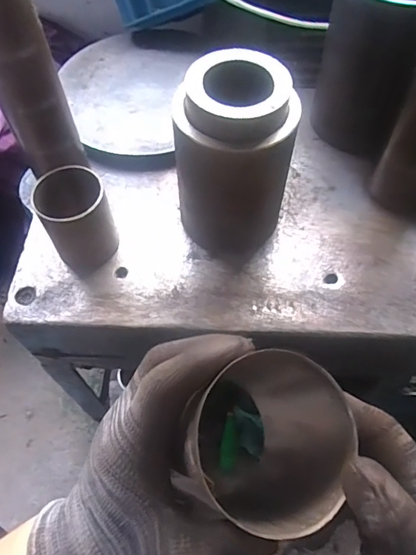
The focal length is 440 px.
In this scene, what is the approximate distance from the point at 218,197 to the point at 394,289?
8.12 inches

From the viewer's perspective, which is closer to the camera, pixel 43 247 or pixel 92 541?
pixel 92 541

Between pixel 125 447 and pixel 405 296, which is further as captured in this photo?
pixel 405 296

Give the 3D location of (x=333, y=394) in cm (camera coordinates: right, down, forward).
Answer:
(7.2, 6.8, 25.6)

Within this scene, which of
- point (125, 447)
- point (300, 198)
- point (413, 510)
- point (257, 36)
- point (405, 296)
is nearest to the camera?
point (413, 510)

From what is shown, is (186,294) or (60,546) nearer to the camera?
(60,546)

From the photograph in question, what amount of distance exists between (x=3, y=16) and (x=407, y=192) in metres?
0.425

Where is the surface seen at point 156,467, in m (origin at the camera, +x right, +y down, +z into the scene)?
(-0.027, 0.101, 0.237)

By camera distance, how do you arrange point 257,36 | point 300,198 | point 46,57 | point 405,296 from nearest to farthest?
point 46,57, point 405,296, point 300,198, point 257,36

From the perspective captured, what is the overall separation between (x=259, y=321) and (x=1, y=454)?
1.997 ft

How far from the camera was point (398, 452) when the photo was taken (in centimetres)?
24.9

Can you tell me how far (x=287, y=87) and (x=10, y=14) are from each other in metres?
0.228

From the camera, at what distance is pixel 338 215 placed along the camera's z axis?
514 mm

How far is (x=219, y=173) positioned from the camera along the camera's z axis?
435mm

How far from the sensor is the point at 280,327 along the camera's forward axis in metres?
0.446

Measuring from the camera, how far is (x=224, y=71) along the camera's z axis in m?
0.377

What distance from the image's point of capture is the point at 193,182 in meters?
0.444

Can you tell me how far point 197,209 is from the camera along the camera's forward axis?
465 mm

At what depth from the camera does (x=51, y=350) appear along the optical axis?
0.517 metres

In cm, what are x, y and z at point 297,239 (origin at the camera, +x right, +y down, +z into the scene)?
(10.1, -4.3, 49.8)

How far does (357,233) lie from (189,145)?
0.217 metres

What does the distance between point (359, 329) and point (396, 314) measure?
42 millimetres

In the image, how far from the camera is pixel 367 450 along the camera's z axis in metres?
0.256
